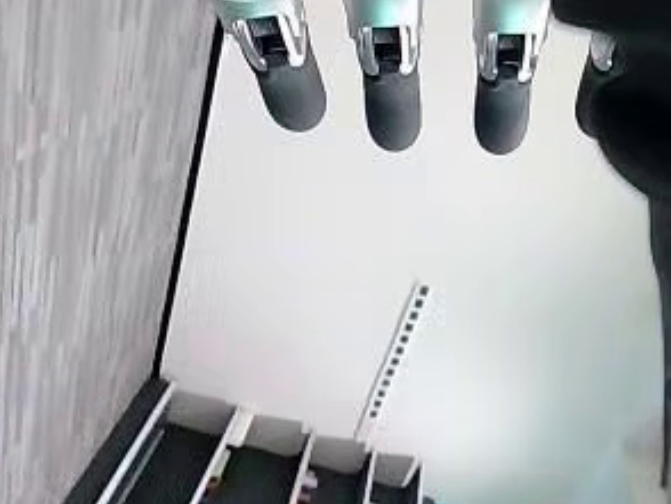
How far into the scene is pixel (17, 493), counting from the camera? Reply in plain English.
=> Seen from the camera, pixel (17, 493) lies at a depth of 2.2 meters.
How far into the scene is pixel (69, 245), counting from the camera? Reply in plain English.
=> Seen from the camera, pixel (69, 245) lies at a depth of 2.0 meters.
How far into the scene is pixel (402, 356), counting from the camera? Reply in plain English.
=> Seen from the camera, pixel (402, 356) lies at a depth of 2.9 meters.
How far into the scene is pixel (33, 181), counting from the camera? Reply in plain English.
=> Seen from the camera, pixel (33, 181) lies at a depth of 1.8 meters.
If I drew a straight line from pixel (361, 5) to pixel (402, 356), how long would it be? Reply in plain English.
=> The actual distance between pixel (361, 5) and pixel (402, 356) is close to 2.8 meters.
is pixel (651, 5) nearer to camera compared to pixel (361, 5)
Yes or no?
=> yes
